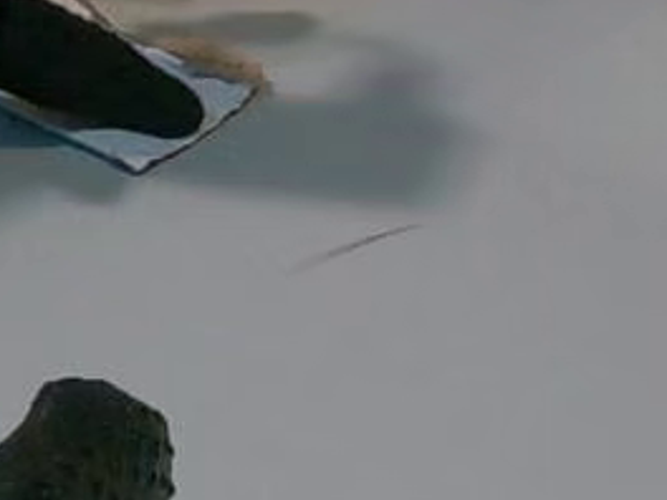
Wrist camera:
What distance is there between the scrap near (122, 135) and point (125, 420) (cm)? Just the number.
Answer: 19.5
Between point (506, 195) and point (26, 311), what's the distance (cm)? Just the number.
Answer: 11.2
how far is point (92, 107) from point (594, 425) in real life
Give it in cm. Just the number.
Answer: 16.0
how far between point (274, 193) and point (342, 29)
Give it in cm. Just the number.
Answer: 8.9
Which object has the greater depth, the scrap near (122, 135) or point (125, 420)?
Answer: scrap near (122, 135)
